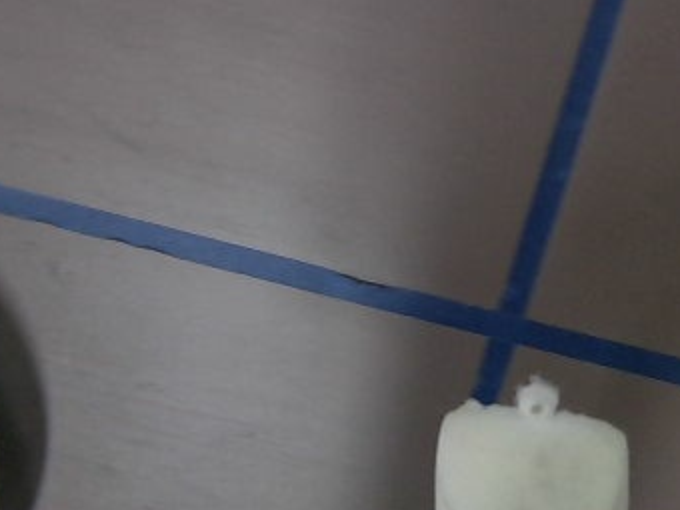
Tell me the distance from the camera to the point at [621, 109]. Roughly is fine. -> 12 inches.
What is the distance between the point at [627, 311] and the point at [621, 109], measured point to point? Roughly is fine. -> 3 inches.
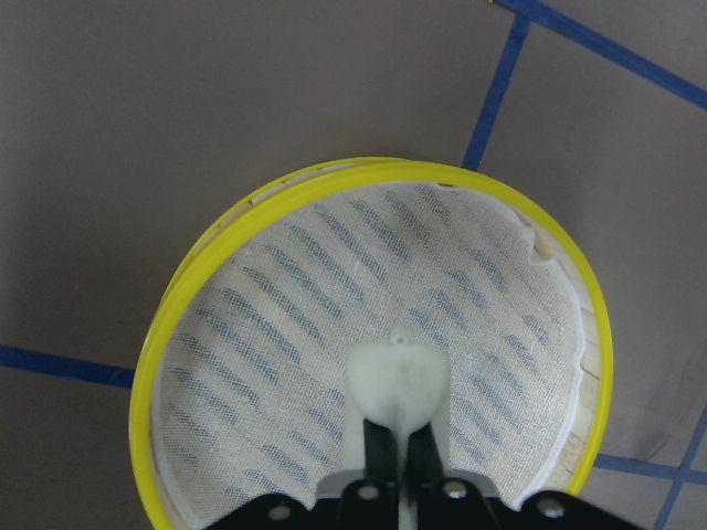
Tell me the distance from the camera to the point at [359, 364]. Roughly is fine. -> 7 inches.
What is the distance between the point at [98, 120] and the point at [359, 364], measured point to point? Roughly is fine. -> 6 inches.
